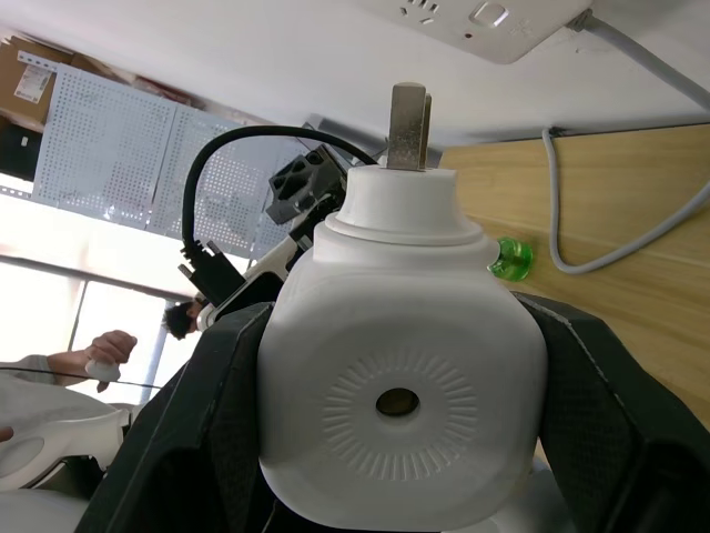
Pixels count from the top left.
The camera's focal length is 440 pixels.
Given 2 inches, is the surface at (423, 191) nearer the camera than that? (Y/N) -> N
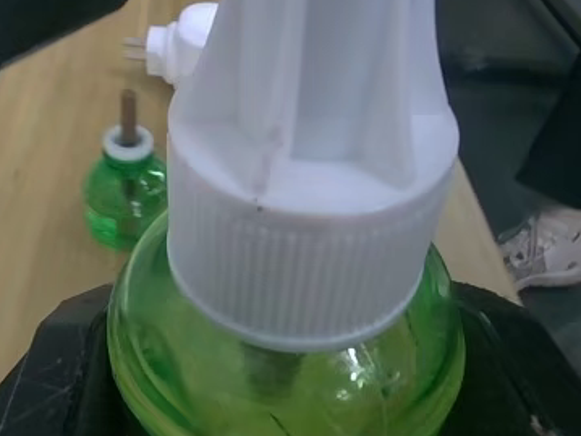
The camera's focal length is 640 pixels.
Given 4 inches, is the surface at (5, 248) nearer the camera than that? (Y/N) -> N
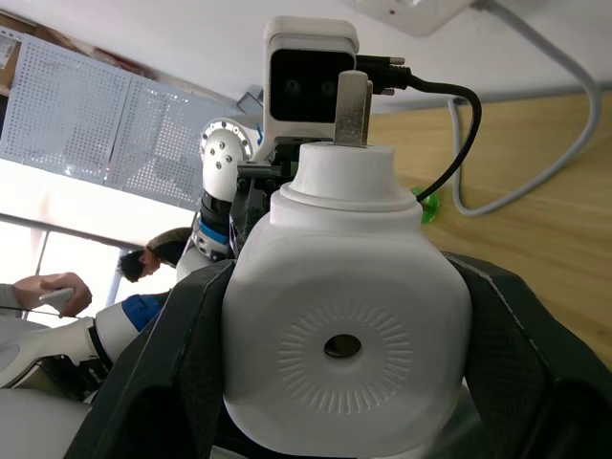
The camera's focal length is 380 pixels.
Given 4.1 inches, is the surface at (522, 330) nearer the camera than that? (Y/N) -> Y
